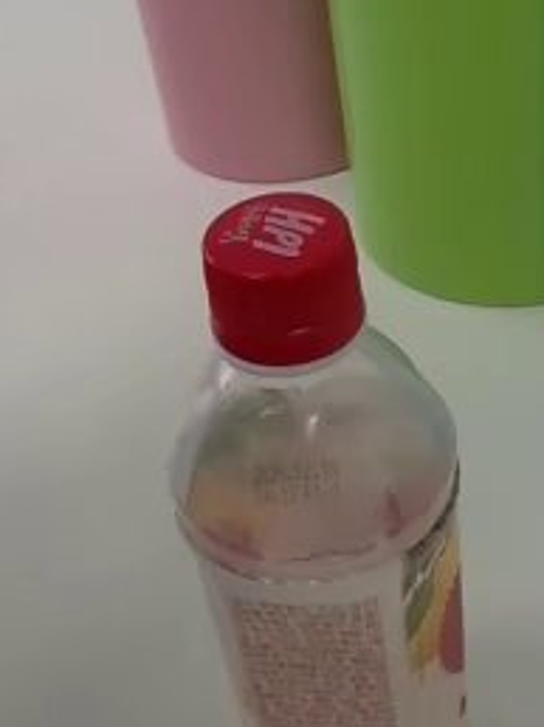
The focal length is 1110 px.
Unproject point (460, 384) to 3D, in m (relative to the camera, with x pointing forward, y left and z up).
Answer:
(0.476, -0.080, -0.009)

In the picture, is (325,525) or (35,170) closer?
(325,525)

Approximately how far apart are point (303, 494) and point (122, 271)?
1.174 ft

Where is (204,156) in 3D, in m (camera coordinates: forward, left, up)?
(0.626, 0.039, 0.118)

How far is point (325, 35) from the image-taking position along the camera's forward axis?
1.848 feet

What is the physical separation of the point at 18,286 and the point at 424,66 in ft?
0.806

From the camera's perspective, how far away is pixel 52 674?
392 mm

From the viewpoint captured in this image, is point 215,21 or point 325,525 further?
point 215,21

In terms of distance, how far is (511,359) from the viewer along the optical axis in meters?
0.484

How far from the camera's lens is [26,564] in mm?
431

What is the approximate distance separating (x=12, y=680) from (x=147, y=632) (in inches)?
2.00

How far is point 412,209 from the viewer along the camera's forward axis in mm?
497

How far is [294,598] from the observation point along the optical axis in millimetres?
244

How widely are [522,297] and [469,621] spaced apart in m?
0.172

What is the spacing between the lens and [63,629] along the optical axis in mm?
406

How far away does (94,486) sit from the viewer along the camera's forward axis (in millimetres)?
458

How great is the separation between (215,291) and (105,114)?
1.698 feet

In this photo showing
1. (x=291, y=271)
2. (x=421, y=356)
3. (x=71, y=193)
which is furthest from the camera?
(x=71, y=193)

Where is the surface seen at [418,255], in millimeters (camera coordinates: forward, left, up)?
(513, -67, 50)

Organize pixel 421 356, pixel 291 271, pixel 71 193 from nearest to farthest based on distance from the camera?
pixel 291 271
pixel 421 356
pixel 71 193

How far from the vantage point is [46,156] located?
0.671 meters

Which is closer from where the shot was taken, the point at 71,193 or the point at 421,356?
the point at 421,356
